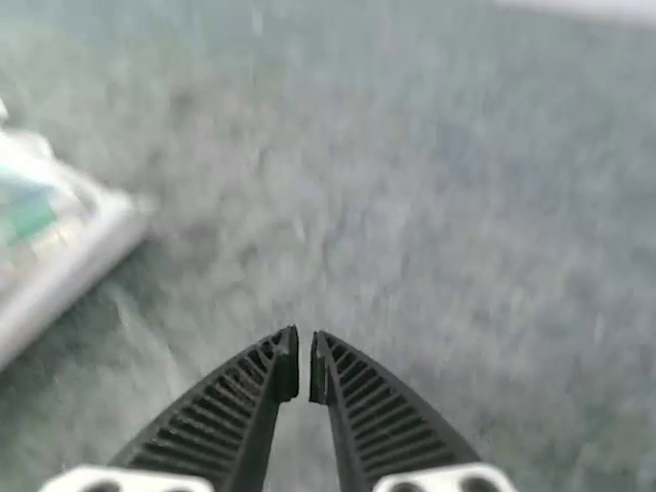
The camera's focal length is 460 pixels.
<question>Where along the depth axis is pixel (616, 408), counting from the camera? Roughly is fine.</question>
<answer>20 cm</answer>
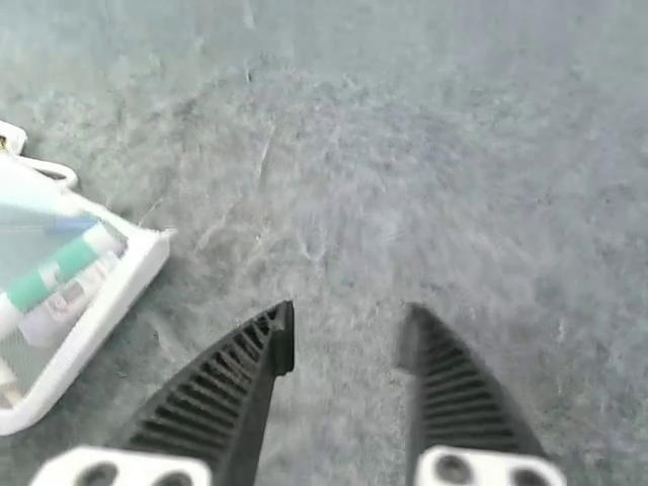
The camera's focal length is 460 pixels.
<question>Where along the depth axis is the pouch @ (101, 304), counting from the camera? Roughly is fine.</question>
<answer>24 cm</answer>
